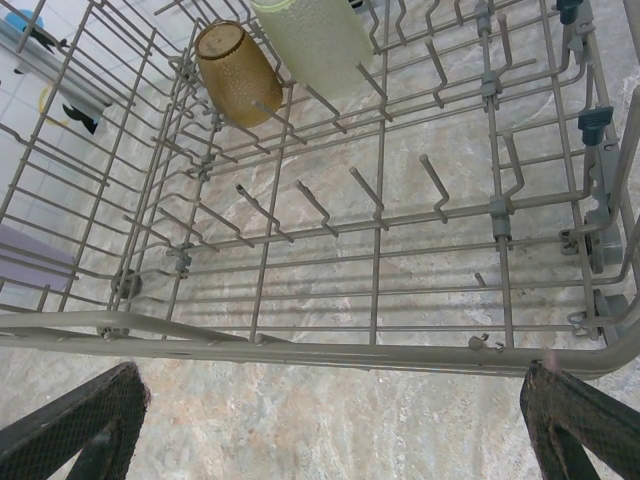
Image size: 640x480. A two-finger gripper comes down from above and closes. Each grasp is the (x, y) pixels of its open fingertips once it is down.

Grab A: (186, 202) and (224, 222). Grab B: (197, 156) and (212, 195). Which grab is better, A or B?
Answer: B

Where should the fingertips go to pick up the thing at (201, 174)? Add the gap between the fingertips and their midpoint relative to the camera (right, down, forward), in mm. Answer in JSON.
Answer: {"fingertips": [[230, 147], [237, 168]], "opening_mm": 38, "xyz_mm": [-103, -95, 450]}

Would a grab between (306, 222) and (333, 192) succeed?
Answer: Yes

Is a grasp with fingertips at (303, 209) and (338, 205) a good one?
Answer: No

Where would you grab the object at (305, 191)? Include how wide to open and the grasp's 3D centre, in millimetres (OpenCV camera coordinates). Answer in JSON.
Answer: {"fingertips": [[305, 212], [326, 193]], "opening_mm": 27, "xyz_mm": [-8, -37, 385]}

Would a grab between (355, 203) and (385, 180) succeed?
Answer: Yes

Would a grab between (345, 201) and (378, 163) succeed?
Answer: Yes

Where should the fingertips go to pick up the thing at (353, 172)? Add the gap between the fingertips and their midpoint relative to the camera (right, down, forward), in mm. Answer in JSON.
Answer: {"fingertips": [[358, 201], [382, 182]], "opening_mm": 28, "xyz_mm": [42, -44, 357]}

